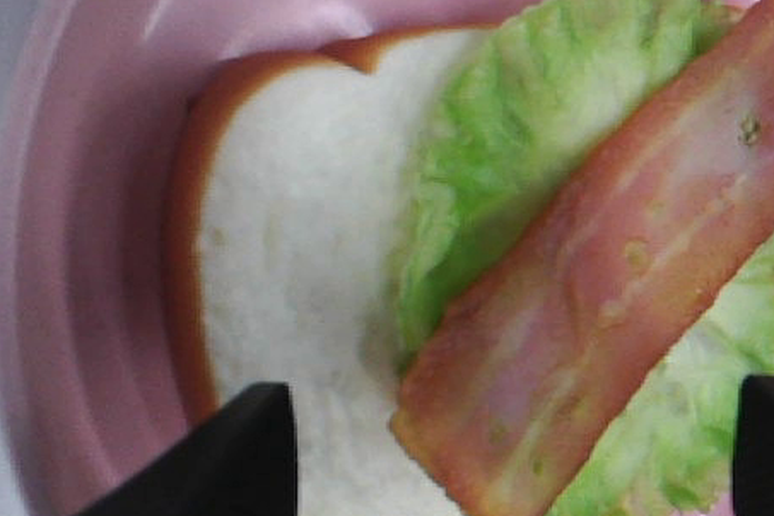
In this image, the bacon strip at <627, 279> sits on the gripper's right.
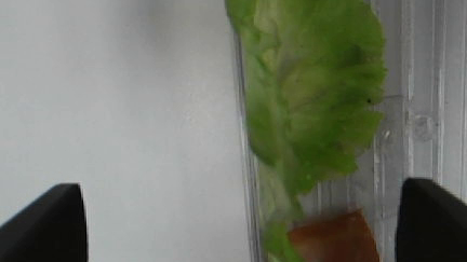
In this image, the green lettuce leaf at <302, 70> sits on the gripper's right.
